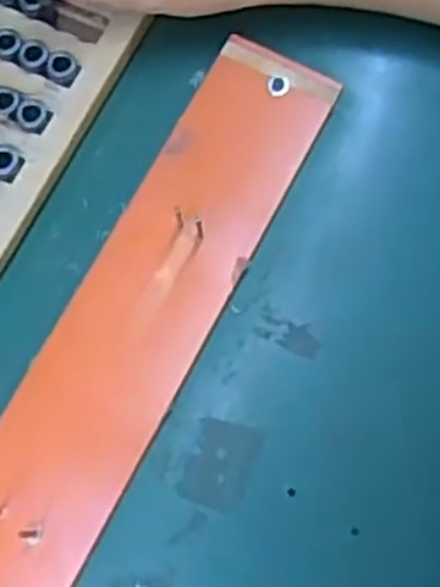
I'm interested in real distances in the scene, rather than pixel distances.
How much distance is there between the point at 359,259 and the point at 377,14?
144 mm

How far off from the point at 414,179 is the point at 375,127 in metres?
0.04

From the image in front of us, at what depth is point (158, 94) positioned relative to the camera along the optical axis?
504 millimetres

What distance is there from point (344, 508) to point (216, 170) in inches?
7.27

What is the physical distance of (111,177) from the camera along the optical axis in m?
0.50

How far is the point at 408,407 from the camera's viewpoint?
18.59 inches

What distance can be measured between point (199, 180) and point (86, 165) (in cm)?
6.5

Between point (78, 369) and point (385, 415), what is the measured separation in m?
0.16

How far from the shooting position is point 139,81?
497 mm

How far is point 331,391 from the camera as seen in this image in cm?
47.4

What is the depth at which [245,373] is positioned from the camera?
18.68 inches

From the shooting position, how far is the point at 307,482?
1.529 ft

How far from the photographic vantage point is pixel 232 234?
48.3 cm

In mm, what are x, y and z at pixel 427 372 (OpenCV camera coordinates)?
(106, 39, 475)

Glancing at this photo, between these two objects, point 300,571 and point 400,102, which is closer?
point 300,571

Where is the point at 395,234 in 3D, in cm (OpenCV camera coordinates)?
(9.5, -3.3, 49.4)

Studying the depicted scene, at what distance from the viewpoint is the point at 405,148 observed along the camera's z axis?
0.50 meters

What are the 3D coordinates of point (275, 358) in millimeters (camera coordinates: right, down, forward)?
(28, 33, 477)

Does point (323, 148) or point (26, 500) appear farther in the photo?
point (323, 148)

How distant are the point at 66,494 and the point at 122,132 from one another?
0.20 m
